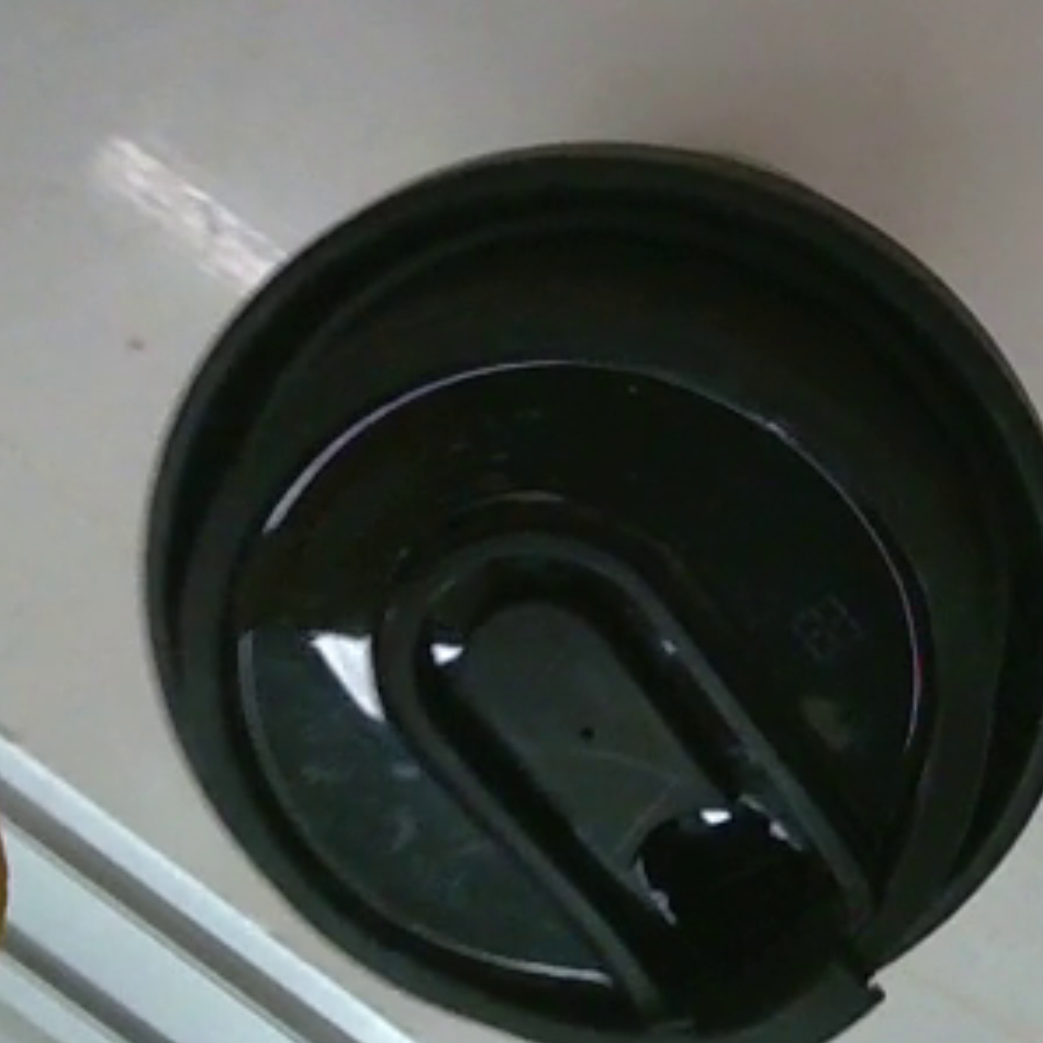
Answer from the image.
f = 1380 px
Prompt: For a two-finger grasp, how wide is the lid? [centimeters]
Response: 8 centimeters

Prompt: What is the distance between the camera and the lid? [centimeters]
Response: 11 centimeters

